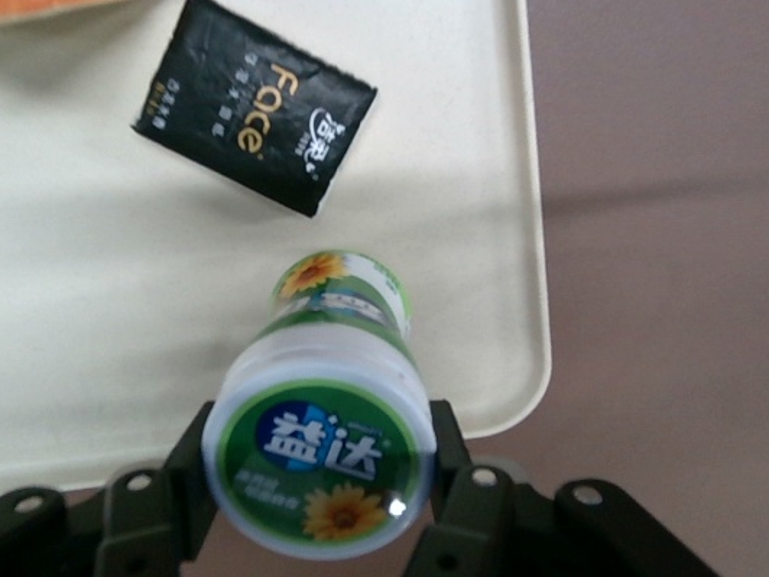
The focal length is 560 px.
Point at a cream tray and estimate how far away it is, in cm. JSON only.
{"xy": [28, 360], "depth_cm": 25.1}
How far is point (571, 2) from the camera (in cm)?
21.4
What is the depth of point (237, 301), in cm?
24.3
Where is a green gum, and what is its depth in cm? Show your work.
Location: (321, 454)
Edges: (202, 434), (422, 385)
Span in pixels = √((422 − 202)² + (434 − 385)²) = 225 px
True span ≈ 5.0 cm
Depth = focal length × true span / span in pixels = 560 × 5.0 / 225 = 12.4 cm
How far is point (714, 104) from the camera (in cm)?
22.4
